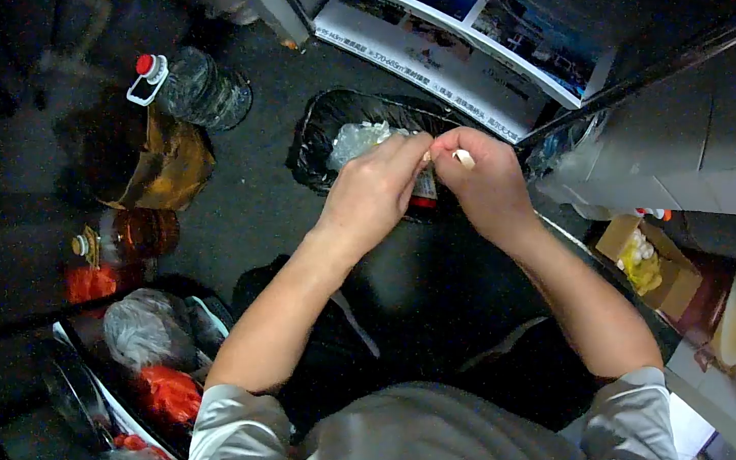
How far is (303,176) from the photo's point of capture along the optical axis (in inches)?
17.96

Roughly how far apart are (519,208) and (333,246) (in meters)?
0.17

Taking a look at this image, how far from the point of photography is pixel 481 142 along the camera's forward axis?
251 mm

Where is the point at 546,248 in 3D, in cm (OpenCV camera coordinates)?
(16.1, 1.9, 25.1)

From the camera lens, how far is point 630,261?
0.54 meters

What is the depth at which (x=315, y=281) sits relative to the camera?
0.30 meters

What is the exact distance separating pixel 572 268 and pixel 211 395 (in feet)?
1.23

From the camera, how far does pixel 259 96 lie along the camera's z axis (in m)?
0.74

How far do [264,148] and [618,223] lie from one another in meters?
0.90

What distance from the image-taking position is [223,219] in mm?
824

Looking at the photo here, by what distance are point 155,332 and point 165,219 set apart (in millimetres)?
348

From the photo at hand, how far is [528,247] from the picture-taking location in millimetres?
255

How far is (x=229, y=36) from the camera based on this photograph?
2.206 feet

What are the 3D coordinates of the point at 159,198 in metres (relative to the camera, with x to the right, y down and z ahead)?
(-0.533, -0.073, 0.670)

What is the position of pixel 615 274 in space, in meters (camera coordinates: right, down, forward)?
(0.570, 0.114, 0.555)

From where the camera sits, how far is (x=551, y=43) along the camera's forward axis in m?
0.31

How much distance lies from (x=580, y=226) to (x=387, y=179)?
24.30 inches
